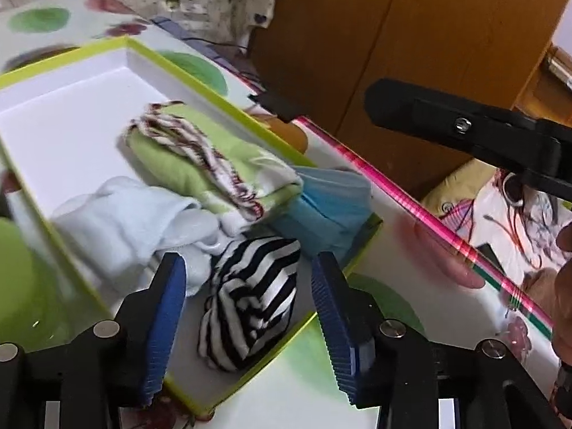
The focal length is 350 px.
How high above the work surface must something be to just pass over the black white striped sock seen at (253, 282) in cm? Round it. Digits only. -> 4
